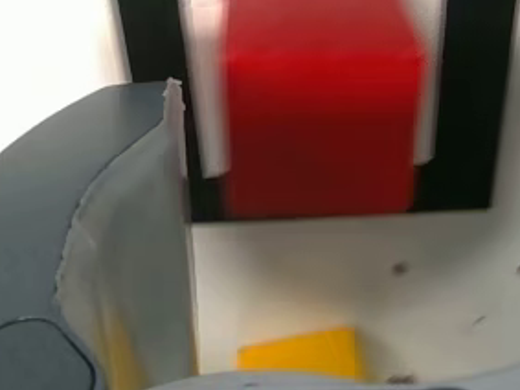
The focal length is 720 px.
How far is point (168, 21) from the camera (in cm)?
18.0
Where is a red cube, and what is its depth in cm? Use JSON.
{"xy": [316, 92], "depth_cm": 14.0}
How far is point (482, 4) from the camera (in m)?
0.170
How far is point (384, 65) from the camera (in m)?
0.136
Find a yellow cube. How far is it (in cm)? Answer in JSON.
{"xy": [298, 350], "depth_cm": 23.8}
